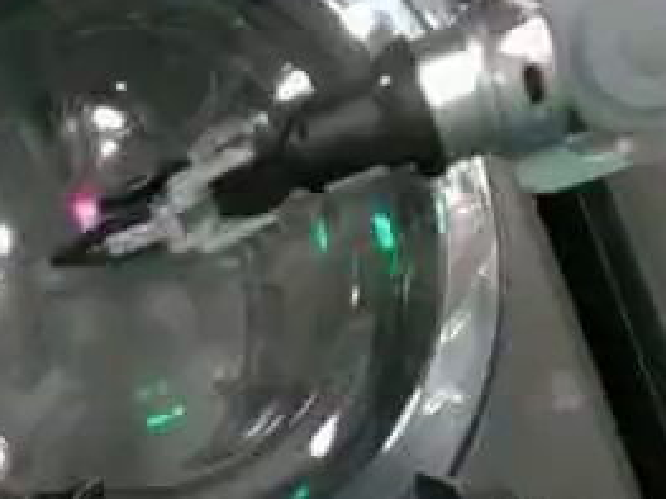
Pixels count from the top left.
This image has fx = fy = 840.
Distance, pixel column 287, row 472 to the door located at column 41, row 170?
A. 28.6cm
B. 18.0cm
A.
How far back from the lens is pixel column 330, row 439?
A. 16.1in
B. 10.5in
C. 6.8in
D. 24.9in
D.
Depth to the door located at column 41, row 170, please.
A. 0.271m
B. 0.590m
B.
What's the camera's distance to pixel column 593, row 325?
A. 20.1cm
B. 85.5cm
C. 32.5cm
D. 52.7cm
B.
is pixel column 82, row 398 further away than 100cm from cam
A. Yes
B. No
B.
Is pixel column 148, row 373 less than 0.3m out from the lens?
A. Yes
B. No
B.
